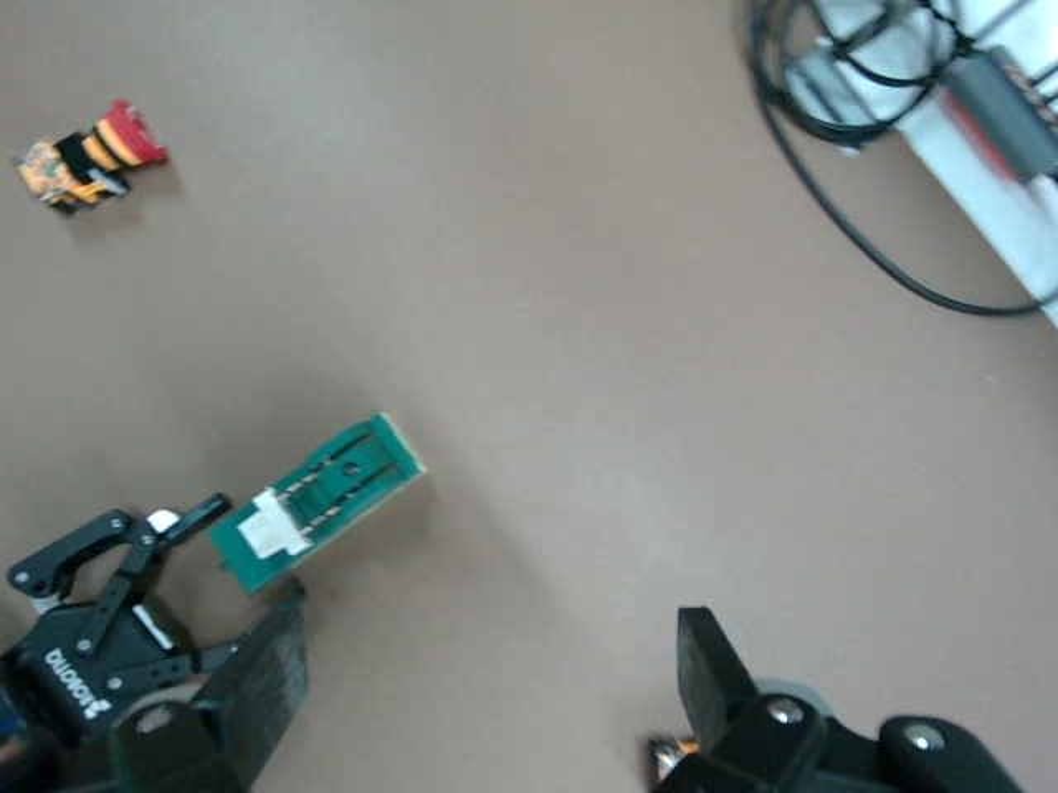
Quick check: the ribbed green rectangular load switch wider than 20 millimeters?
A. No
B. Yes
B
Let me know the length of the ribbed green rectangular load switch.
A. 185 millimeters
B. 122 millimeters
B
